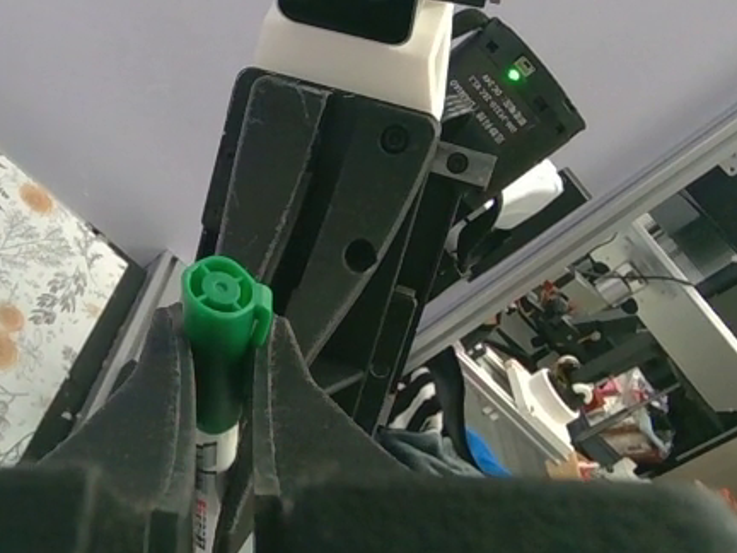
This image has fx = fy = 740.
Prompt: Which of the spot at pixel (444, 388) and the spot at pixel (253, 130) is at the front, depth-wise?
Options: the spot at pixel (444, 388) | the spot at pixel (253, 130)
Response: the spot at pixel (253, 130)

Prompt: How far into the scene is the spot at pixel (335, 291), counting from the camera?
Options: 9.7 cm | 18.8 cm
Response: 18.8 cm

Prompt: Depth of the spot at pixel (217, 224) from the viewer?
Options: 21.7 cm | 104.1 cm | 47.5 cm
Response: 21.7 cm

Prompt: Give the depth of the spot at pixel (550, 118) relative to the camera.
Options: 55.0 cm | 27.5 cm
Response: 27.5 cm

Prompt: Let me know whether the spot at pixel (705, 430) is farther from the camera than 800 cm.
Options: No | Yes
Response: No

